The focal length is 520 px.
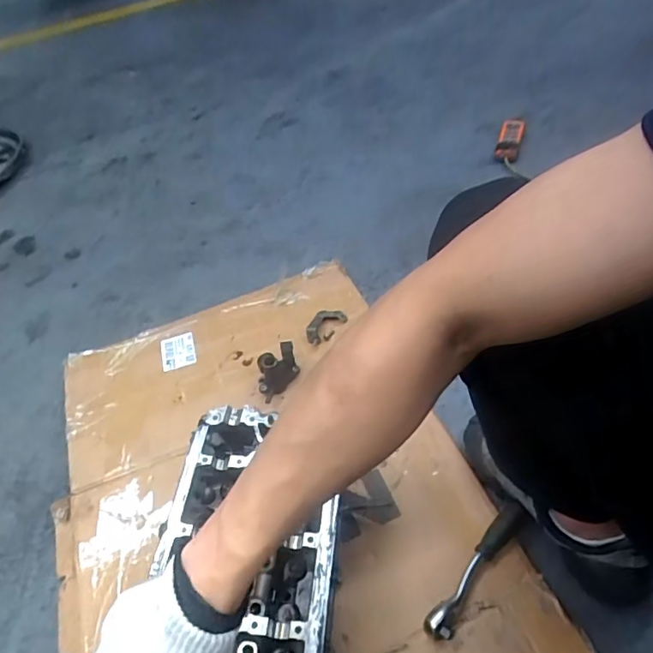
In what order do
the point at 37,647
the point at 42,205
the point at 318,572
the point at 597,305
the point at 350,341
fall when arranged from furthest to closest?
the point at 42,205
the point at 37,647
the point at 318,572
the point at 350,341
the point at 597,305

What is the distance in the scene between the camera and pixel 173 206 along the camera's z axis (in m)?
1.416

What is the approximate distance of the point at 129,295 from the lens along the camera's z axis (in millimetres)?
1153

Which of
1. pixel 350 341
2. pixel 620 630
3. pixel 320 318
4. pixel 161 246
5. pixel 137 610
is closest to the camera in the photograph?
pixel 350 341

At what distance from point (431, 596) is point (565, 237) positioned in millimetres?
541

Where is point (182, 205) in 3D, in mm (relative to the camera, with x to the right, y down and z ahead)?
(-397, -333, 1424)

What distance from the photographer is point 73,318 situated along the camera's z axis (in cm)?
112.3

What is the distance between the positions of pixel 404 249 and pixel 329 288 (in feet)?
0.745

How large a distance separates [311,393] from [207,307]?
79.5cm

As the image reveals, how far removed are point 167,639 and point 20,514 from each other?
0.618m

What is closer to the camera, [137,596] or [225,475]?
[137,596]

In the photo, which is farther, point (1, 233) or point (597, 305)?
point (1, 233)

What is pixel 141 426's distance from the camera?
34.34 inches

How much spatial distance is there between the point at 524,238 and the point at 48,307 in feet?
3.748

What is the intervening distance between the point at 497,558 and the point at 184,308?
73.9 centimetres

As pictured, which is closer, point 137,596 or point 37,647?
point 137,596

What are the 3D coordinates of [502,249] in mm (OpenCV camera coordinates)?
(98, -42, 287)

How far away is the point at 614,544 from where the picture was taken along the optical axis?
0.568m

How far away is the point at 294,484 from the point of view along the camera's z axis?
0.330 m

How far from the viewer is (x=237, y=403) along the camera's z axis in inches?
35.21

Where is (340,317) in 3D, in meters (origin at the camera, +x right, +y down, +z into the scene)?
(0.027, -0.017, 0.986)

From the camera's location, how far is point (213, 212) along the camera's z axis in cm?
138.4

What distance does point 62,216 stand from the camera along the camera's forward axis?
1417mm
